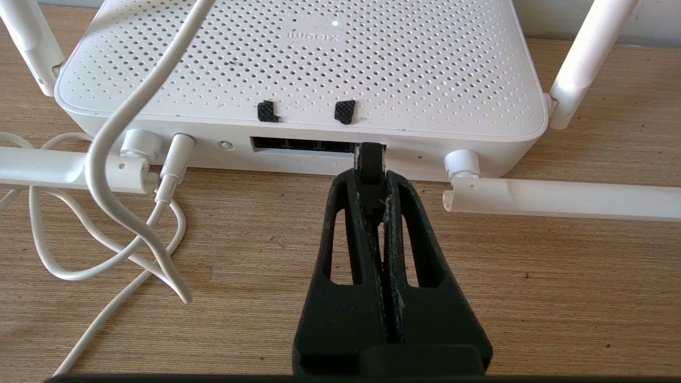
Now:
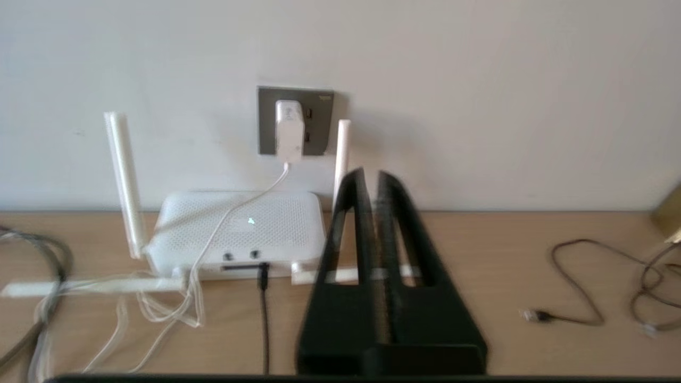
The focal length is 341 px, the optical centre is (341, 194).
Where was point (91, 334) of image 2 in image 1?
out of view
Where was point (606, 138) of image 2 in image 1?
out of view
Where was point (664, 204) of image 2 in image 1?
out of view
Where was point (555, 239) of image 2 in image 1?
out of view
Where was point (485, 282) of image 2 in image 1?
out of view
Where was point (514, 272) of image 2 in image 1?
out of view
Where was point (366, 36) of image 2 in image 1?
out of view
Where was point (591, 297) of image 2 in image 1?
out of view
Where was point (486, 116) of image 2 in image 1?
out of view
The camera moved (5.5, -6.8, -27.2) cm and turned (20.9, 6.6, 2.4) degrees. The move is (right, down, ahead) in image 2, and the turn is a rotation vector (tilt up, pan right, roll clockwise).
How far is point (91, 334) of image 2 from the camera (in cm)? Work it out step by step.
Same point in image 1: out of view, so can't triangulate
Depth by eye ≈ 36.4 cm
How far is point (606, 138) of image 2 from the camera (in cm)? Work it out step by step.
Same point in image 1: out of view, so can't triangulate
Depth by eye ≈ 52.0 cm
